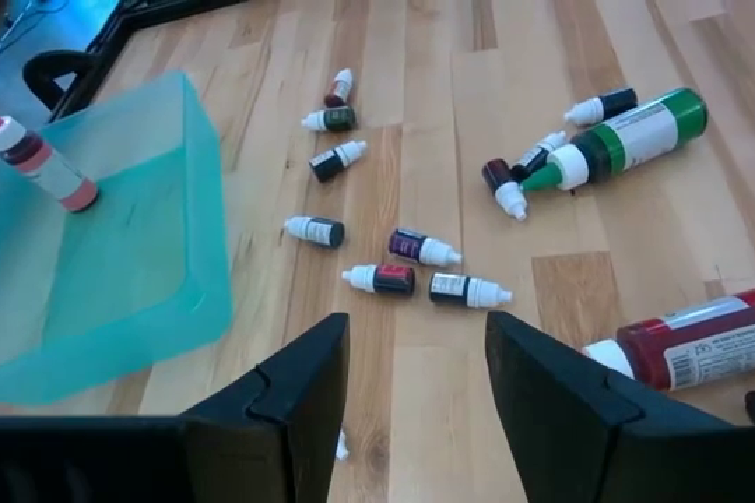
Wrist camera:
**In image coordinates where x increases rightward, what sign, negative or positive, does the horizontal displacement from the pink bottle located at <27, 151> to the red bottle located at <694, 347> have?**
Positive

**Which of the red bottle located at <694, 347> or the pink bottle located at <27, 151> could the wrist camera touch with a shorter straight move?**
The red bottle

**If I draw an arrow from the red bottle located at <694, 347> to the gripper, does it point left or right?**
Left

